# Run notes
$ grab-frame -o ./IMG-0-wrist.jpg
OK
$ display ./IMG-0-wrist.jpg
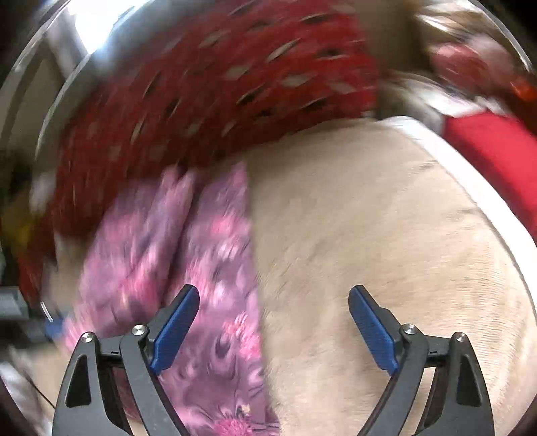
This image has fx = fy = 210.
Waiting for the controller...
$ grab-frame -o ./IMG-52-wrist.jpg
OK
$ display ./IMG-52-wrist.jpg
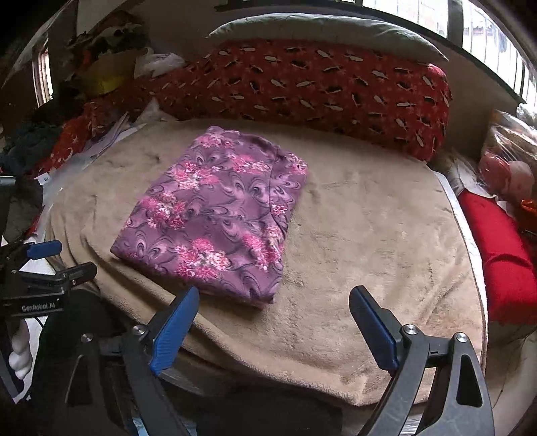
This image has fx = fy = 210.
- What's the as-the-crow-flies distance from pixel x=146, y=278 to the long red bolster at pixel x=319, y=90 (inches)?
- Around 23.1 in.
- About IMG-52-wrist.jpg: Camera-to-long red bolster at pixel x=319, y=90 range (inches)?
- Around 18.5 in.
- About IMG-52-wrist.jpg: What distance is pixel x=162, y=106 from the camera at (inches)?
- Around 24.5 in.
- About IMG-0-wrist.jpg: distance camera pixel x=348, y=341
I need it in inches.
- Around 4.7 in.
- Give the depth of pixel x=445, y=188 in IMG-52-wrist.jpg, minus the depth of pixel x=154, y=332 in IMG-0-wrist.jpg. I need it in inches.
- 12.1 in.
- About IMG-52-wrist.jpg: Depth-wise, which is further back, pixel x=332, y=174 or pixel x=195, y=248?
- Pixel x=332, y=174.
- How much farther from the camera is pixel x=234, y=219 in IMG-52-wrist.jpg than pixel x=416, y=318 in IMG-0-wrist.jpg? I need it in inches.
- 5.4 in.
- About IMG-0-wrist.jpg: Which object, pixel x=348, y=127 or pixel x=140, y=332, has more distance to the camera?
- Pixel x=348, y=127.
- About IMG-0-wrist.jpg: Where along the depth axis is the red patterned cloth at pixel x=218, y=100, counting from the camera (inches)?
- Around 11.2 in.
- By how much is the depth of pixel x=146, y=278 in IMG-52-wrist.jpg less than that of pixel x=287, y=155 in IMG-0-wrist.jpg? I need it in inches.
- 2.6 in.
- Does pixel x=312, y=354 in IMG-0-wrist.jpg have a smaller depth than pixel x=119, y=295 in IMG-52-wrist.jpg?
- Yes.
